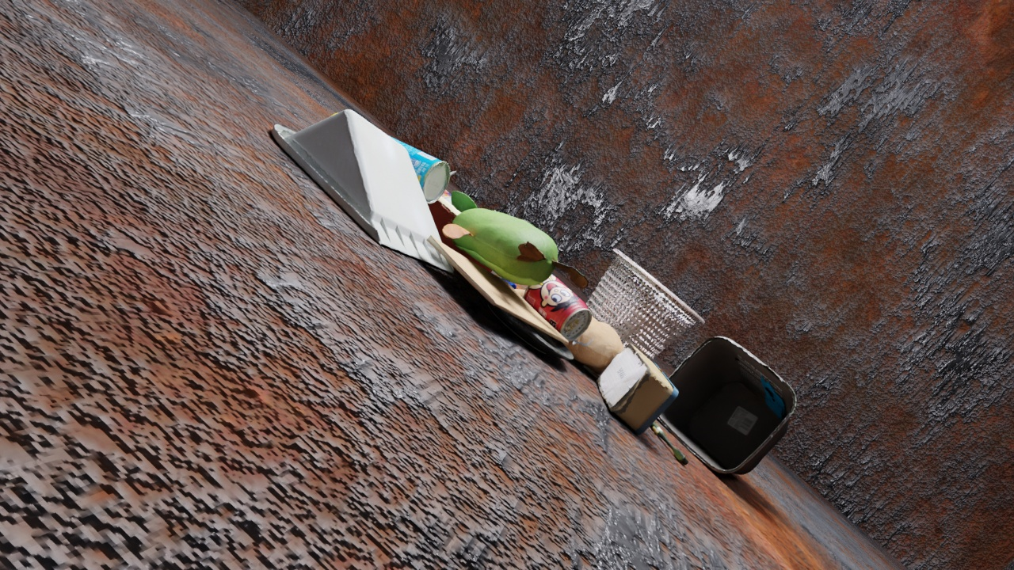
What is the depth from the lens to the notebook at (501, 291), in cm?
99.4
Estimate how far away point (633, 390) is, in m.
1.03
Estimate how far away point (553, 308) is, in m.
1.07
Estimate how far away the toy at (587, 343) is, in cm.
118.7
